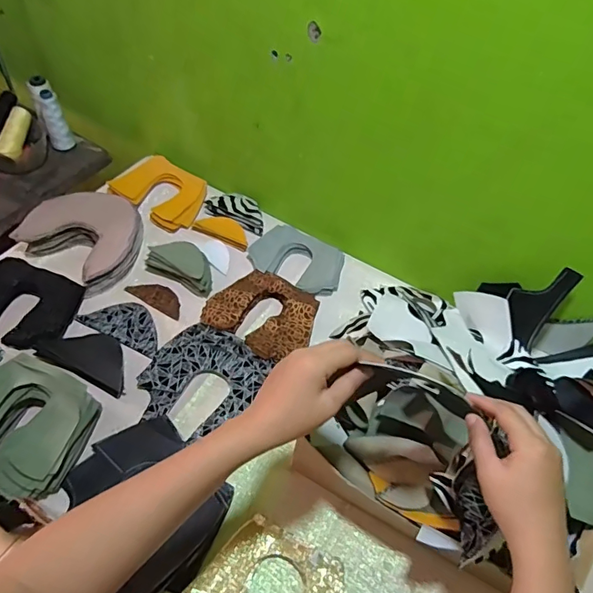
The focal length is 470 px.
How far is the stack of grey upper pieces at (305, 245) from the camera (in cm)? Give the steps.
Endpoints: (249, 246), (338, 286)
Actual size ≈ 16.9 cm
Size in the image = √((338 − 249)² + (286 − 246)²) = 98 px
Depth = focal length × actual size ÷ size in the image = 470 × 16.9 ÷ 98 = 81.1 cm
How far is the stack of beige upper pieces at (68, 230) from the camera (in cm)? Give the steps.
Endpoints: (37, 205), (131, 268)
Actual size ≈ 19.3 cm
Size in the image = √((131 − 37)² + (268 − 205)²) = 113 px
Depth = focal length × actual size ÷ size in the image = 470 × 19.3 ÷ 113 = 80.3 cm
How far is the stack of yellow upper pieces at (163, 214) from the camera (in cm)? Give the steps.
Endpoints: (113, 179), (192, 225)
Actual size ≈ 17.4 cm
Size in the image = √((192 − 113)² + (225 − 179)²) = 91 px
Depth = focal length × actual size ÷ size in the image = 470 × 17.4 ÷ 91 = 89.9 cm
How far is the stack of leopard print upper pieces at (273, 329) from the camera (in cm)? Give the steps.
Endpoints: (215, 294), (308, 345)
Actual size ≈ 17.0 cm
Size in the image = √((308 − 215)² + (345 − 294)²) = 106 px
Depth = focal length × actual size ÷ size in the image = 470 × 17.0 ÷ 106 = 75.4 cm
